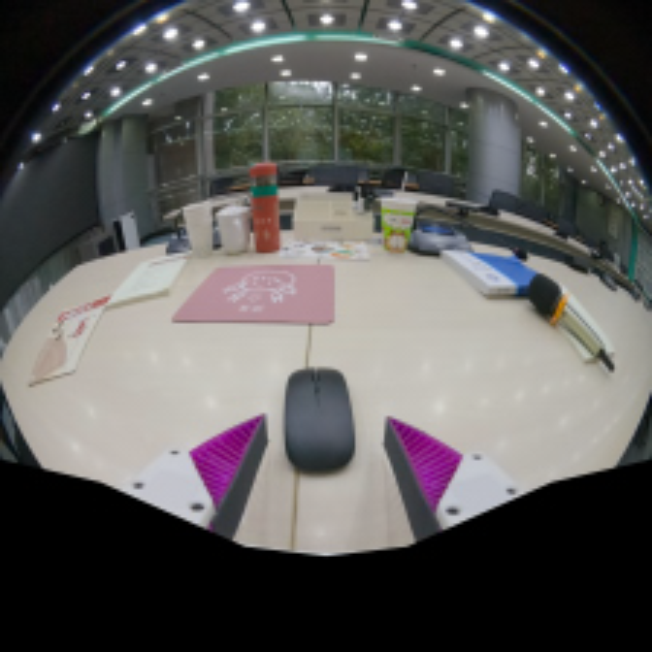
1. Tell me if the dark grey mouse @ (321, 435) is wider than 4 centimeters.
yes
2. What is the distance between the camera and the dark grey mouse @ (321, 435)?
0.185 meters
